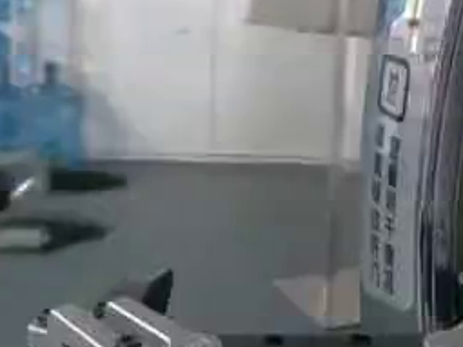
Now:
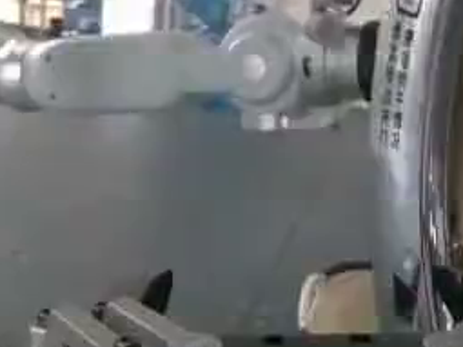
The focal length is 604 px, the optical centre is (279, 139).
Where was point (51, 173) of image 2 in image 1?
out of view
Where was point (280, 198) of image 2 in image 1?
[73, 284]
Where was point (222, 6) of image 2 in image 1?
[3, 67]
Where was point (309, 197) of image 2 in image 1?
[109, 276]
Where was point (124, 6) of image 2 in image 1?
out of view
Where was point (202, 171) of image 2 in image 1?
out of view
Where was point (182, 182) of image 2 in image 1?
out of view
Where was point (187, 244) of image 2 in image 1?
out of view
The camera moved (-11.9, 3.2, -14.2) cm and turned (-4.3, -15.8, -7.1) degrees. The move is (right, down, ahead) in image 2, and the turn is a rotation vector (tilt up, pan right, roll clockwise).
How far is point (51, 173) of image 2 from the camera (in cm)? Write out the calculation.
Same point in image 1: out of view, so can't triangulate
Estimated depth ≈ 165.0 cm
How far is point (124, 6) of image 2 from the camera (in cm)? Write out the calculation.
Same point in image 1: out of view, so can't triangulate
Estimated depth ≈ 318.0 cm
